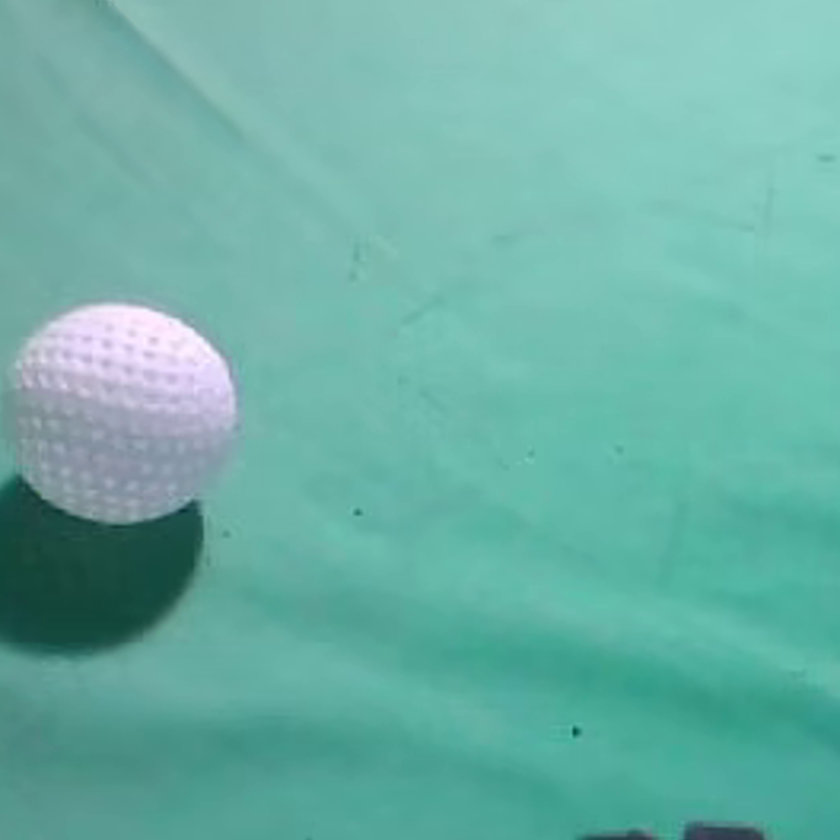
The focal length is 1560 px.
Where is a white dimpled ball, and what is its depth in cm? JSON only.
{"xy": [119, 392], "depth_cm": 27.2}
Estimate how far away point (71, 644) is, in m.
0.280
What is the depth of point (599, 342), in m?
0.365
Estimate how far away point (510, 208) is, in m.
0.388
